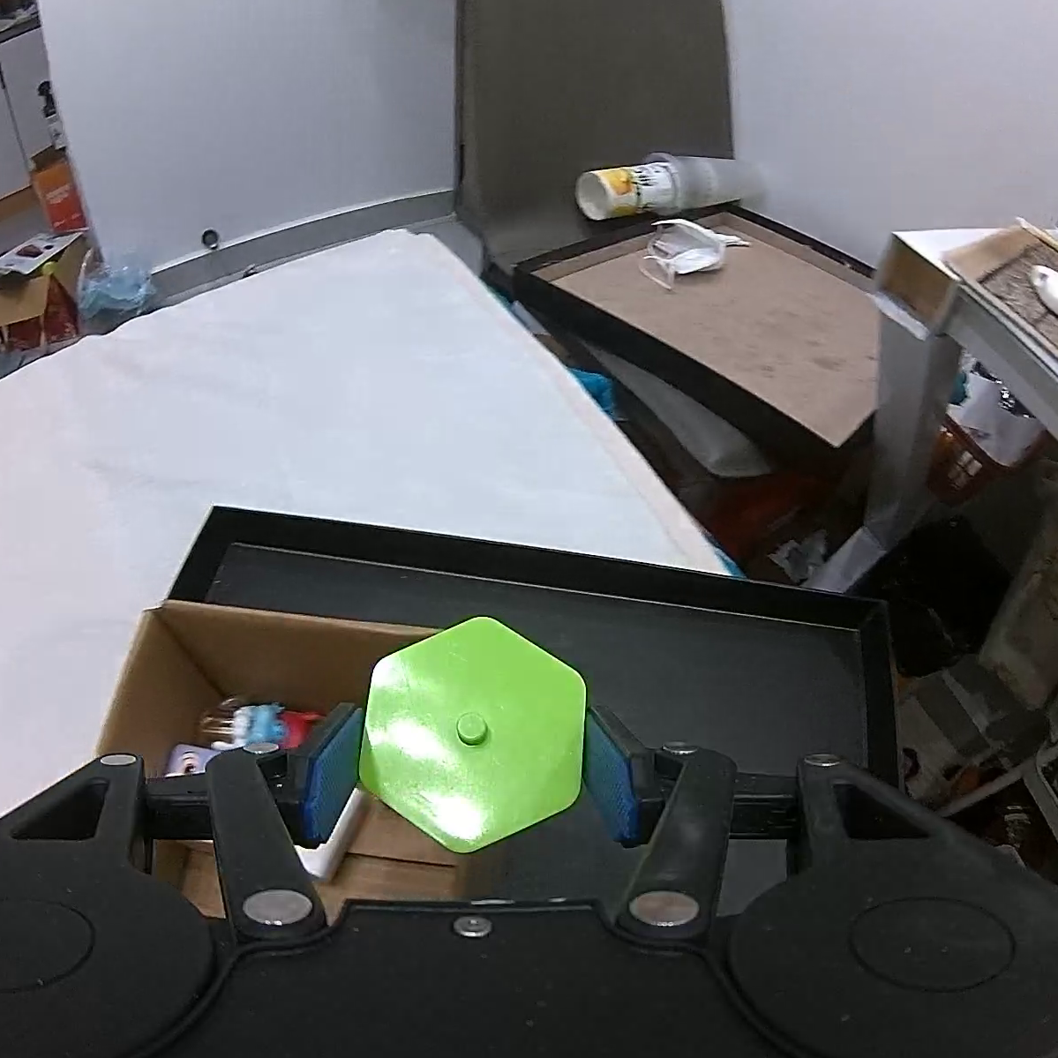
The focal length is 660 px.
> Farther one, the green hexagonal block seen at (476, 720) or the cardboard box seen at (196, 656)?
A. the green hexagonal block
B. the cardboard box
B.
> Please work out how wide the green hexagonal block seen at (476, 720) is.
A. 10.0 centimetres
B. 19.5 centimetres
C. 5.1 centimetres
C.
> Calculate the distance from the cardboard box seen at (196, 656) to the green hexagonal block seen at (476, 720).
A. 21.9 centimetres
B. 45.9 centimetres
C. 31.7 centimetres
A.
